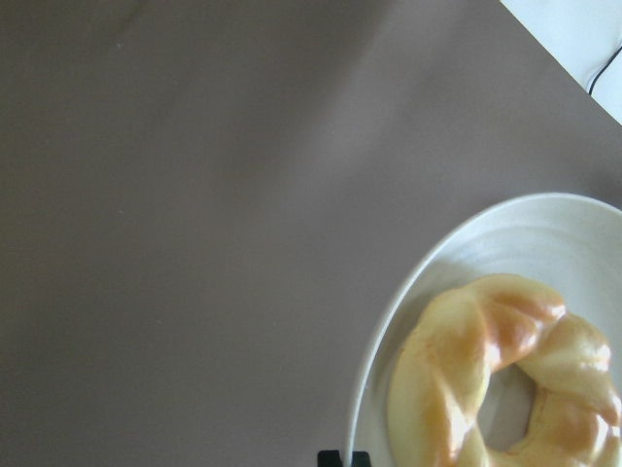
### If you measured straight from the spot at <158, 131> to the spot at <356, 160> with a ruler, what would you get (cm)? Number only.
15

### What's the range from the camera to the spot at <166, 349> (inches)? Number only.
13

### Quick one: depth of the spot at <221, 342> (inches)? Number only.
13

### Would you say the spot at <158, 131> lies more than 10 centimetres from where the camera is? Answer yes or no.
Yes.

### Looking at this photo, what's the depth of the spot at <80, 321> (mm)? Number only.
305

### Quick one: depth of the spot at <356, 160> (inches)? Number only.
15

